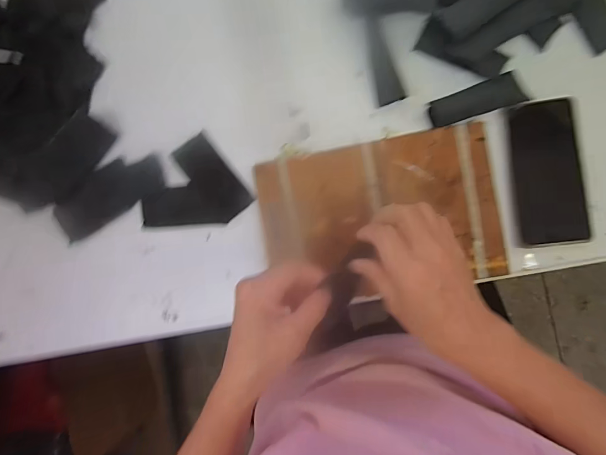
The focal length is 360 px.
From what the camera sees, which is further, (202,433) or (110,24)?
(110,24)

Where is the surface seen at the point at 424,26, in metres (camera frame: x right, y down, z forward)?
(0.141, -0.232, 0.425)

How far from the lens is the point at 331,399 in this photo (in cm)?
35.0

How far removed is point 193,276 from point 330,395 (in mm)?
227

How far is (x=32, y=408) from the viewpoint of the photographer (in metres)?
0.757

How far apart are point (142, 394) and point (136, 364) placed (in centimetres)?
9.2

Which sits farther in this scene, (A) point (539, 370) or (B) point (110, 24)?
(B) point (110, 24)

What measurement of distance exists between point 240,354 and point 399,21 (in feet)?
1.330

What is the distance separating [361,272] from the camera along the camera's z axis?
0.300 metres

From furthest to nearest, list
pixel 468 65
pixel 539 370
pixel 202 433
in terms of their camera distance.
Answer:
1. pixel 468 65
2. pixel 202 433
3. pixel 539 370

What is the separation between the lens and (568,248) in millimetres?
406

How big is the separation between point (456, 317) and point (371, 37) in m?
0.329

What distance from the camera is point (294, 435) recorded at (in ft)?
1.040

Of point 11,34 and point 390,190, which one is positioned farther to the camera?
point 11,34

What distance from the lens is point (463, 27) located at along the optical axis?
395mm

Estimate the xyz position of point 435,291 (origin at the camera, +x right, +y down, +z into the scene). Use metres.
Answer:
(0.093, 0.045, 0.254)

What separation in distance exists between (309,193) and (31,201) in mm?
369

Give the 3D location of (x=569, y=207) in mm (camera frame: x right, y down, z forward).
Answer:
(356, -26, 486)

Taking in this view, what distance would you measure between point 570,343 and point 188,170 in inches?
49.01

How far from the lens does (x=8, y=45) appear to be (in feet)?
1.595

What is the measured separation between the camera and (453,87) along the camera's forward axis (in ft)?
1.383

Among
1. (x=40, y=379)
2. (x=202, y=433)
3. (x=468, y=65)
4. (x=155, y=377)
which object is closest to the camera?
(x=202, y=433)

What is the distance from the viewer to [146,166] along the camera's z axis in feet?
1.575
